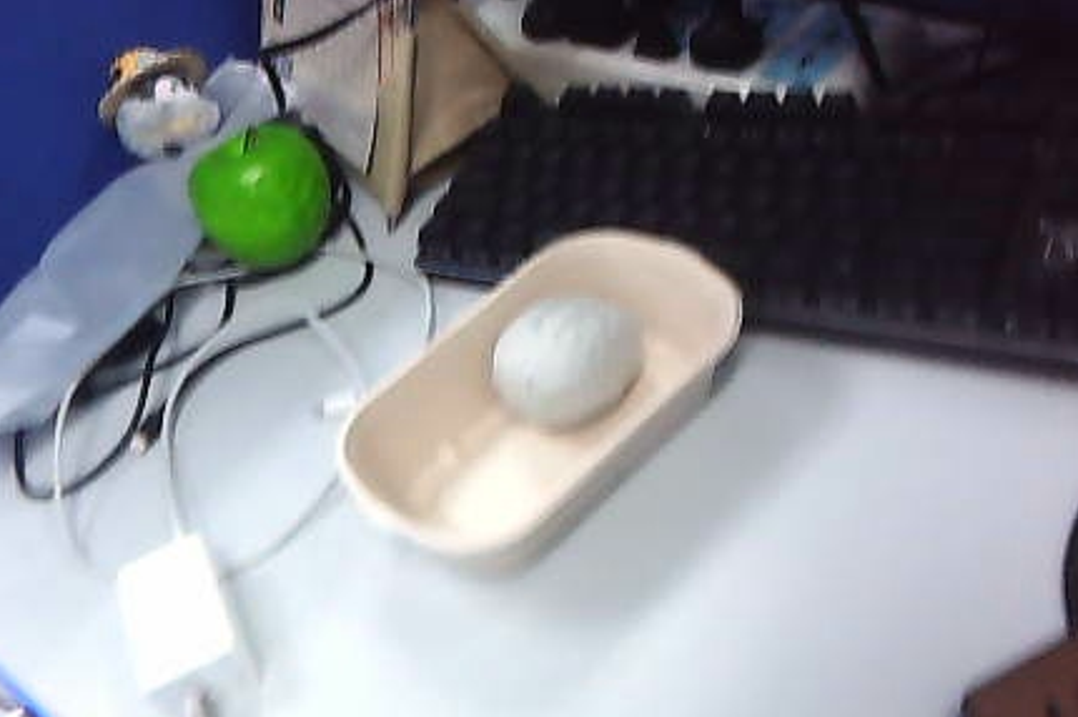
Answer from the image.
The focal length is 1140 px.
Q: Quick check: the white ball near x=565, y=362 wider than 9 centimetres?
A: no
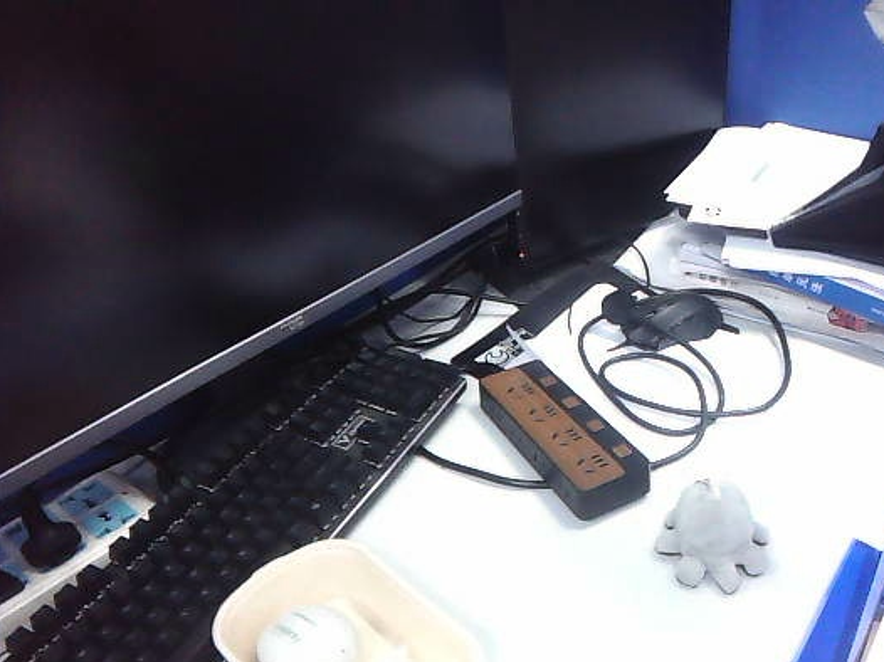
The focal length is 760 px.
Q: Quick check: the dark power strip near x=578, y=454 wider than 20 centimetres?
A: no
